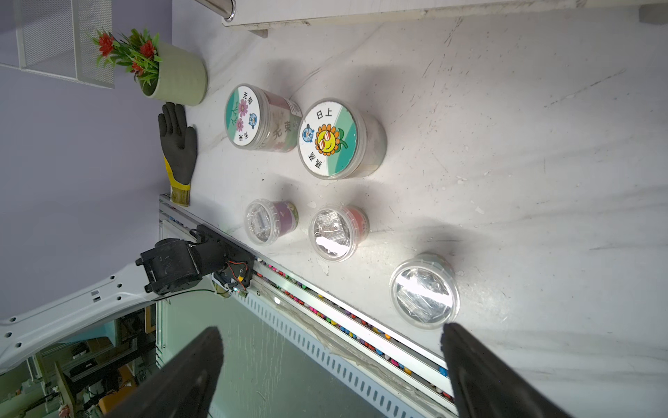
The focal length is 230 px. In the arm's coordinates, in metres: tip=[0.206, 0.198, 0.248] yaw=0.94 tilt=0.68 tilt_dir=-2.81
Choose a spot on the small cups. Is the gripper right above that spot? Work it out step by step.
Small cups: at (331, 232)
Where the gripper would land: (435, 232)
Gap right in the image ≈ -0.113 m
Gap up in the image ≈ -0.002 m
Image right, in the arm's axes = (cos(yaw), sin(yaw)) = (cos(0.94), sin(0.94)) = (0.590, 0.808)
Image up, in the arm's axes = (-sin(yaw), cos(yaw)) = (-0.808, 0.590)
Move = gap right × image right + gap up × image up = -0.113 × (0.590, 0.808) + (-0.002) × (-0.808, 0.590) = (-0.065, -0.092) m
Goal = tip + move = (0.206, 0.198) + (-0.065, -0.092) = (0.141, 0.106) m
Length of the move = √((-0.065)² + (-0.092)²) = 0.113 m
Lined up (within 0.02 m)? 0.113 ≥ 0.02, so no
